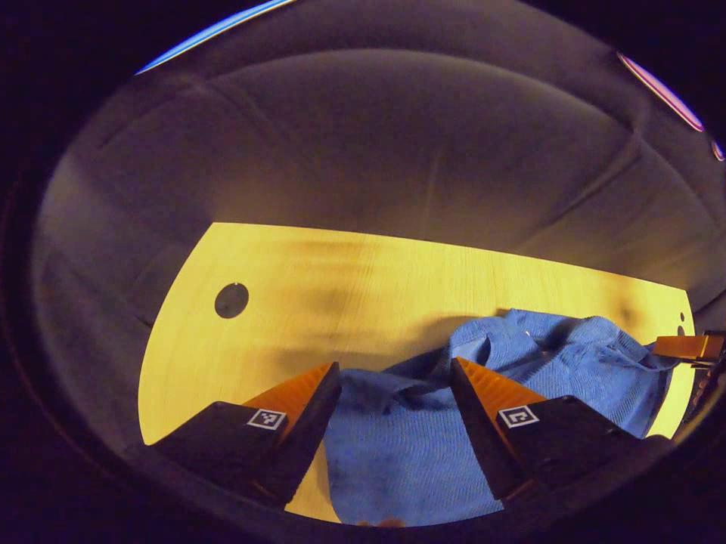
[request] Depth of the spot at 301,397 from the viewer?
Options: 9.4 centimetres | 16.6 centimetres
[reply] 9.4 centimetres
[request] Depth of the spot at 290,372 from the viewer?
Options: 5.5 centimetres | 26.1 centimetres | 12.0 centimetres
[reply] 26.1 centimetres
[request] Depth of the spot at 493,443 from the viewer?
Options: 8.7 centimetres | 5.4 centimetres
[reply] 5.4 centimetres
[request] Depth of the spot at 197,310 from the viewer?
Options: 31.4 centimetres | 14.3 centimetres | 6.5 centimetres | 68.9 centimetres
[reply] 31.4 centimetres
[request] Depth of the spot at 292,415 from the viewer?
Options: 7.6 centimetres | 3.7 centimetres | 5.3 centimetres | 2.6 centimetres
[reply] 7.6 centimetres
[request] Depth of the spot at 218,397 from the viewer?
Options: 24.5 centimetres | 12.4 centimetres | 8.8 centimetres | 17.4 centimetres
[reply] 24.5 centimetres
